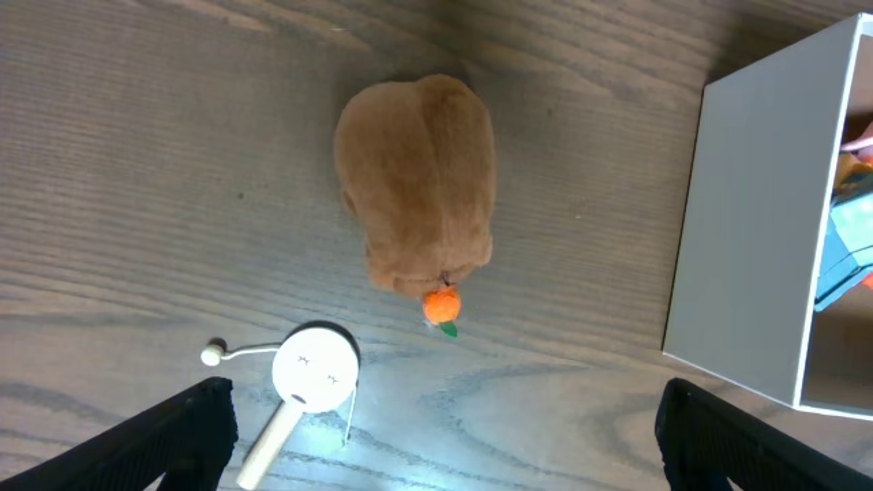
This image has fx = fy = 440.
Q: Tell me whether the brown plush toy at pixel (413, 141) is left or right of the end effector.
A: I'm going with left.
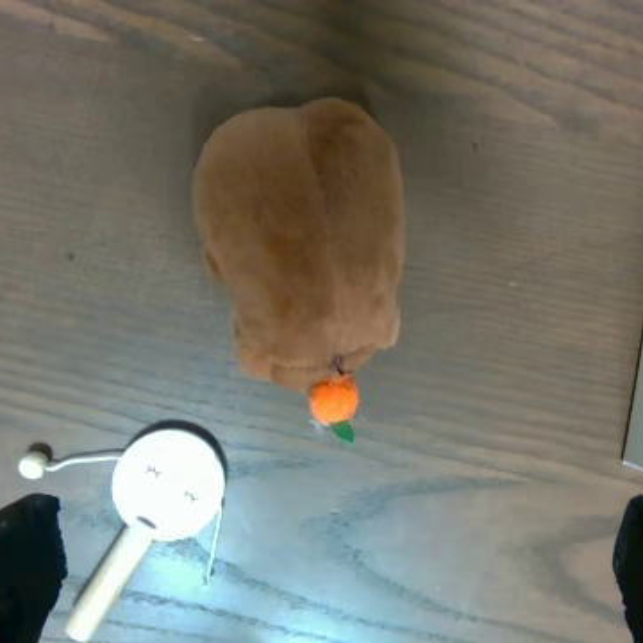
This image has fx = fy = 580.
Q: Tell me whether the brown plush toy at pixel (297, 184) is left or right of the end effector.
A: I'm going with left.
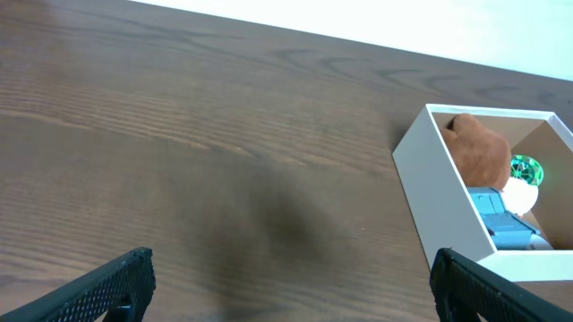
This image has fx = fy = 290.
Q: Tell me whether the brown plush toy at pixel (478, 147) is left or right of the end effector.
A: I'm going with right.
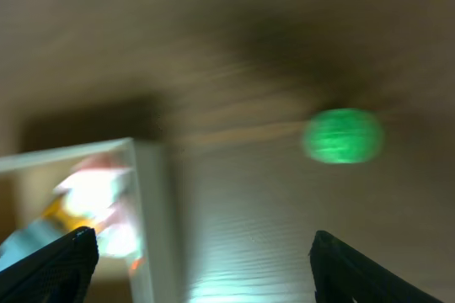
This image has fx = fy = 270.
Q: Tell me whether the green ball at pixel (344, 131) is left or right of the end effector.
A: I'm going with right.
